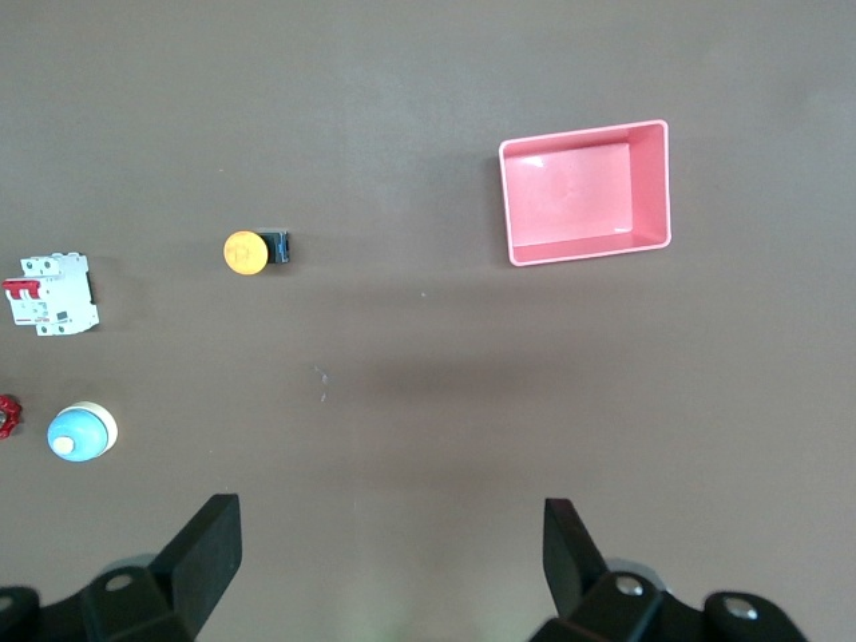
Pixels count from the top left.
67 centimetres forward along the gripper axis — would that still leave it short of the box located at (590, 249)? no
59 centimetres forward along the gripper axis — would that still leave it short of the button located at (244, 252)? no
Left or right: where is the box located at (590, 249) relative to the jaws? right
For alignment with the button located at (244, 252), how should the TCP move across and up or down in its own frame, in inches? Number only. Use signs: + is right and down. (-6.0, -3.5)
